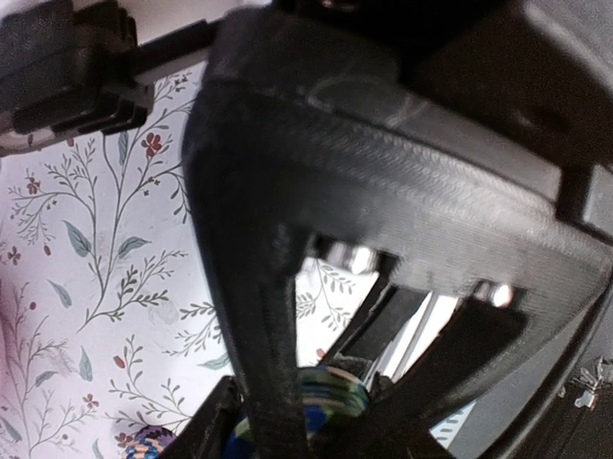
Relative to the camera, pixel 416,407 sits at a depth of 5.2 cm.
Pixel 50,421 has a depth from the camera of 19.4 cm.
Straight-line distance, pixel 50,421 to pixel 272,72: 33.7 cm.
